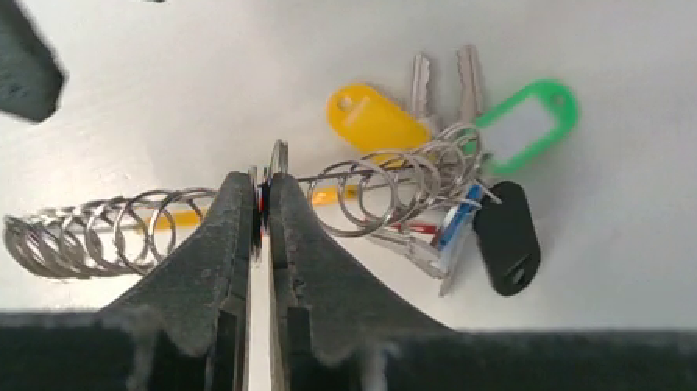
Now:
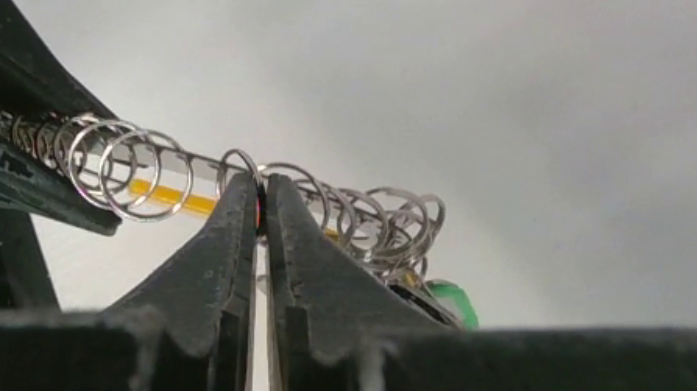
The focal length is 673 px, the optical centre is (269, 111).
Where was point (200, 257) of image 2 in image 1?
on the gripper
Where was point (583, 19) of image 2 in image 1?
out of view
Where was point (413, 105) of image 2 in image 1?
out of view
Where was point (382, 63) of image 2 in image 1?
out of view
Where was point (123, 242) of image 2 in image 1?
[9, 154]
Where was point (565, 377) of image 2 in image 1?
on the gripper
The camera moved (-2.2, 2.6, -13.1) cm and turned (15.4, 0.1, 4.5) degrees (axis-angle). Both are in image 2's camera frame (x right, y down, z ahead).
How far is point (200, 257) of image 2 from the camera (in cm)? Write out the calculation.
Same point in image 1: it moves with the camera, so can't triangulate
Depth ≈ 9.6 cm
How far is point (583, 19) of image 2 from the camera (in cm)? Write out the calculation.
Same point in image 1: out of view, so can't triangulate
Depth ≈ 40.6 cm
